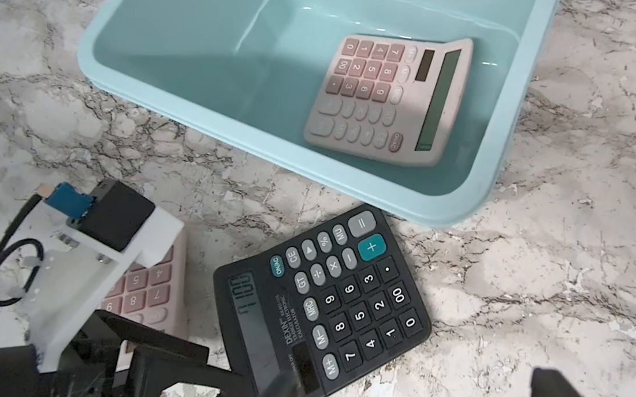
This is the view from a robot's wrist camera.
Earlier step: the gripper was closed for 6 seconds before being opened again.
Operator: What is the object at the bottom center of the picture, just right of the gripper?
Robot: It is a black calculator.
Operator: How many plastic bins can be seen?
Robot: There is one plastic bin.
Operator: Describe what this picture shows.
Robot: A gripper is over a marble-patterned surface with a black calculator, a partly hidden pink one, and a light teal bin holding another pink calculator.
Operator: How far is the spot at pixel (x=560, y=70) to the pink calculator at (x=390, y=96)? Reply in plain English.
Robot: My estimate is 16.4 cm.
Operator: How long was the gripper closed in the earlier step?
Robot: It was closed for 6 seconds.
